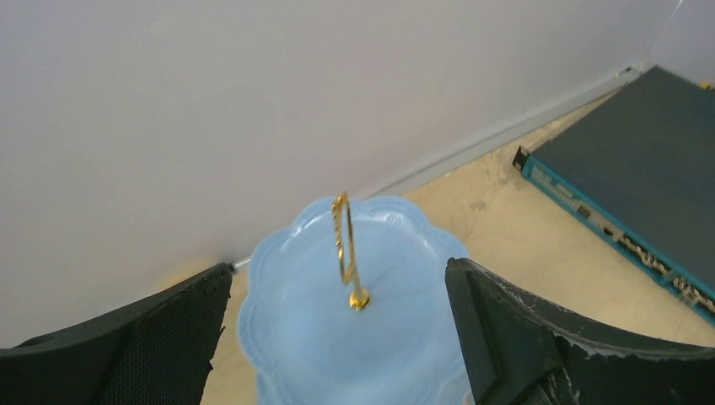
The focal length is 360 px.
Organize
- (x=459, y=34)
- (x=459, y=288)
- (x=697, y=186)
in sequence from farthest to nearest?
1. (x=697, y=186)
2. (x=459, y=34)
3. (x=459, y=288)

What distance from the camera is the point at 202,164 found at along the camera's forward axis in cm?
37.6

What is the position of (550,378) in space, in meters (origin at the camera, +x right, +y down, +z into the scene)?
(0.038, 0.035, 0.073)

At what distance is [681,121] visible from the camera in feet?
1.634

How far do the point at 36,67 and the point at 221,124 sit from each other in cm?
13.7

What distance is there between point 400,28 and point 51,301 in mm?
498

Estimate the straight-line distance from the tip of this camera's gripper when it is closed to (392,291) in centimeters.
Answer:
10.5

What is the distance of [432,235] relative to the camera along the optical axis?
10.02 inches

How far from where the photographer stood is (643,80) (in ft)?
1.794

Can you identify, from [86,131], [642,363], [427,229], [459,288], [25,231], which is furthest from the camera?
[25,231]

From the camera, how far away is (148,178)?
0.358 m

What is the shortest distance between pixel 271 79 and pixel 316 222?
16.1 centimetres

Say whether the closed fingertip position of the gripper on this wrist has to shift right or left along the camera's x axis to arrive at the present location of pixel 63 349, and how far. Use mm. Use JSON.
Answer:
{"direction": "left", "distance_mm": 46}

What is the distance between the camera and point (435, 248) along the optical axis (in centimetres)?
25.0

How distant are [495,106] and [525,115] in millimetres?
87

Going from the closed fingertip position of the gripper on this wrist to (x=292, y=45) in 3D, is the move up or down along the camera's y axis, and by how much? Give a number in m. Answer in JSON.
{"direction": "up", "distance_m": 0.171}

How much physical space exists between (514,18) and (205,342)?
475 millimetres

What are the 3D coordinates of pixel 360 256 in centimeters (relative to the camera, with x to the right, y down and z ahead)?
(-0.2, 3.6, 25.6)

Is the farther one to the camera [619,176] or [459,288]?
[619,176]

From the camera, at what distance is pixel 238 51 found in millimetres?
309

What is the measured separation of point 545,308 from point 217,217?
0.416 meters

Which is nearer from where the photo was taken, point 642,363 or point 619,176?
point 642,363

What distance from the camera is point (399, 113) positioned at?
1.506ft

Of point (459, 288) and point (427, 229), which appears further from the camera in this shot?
point (427, 229)

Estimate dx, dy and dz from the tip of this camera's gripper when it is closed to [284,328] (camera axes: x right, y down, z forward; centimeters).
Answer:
(-4.3, 5.4, 8.4)

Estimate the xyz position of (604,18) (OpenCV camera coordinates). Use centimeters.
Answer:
(34.4, -26.7, 50.9)

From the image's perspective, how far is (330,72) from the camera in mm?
370
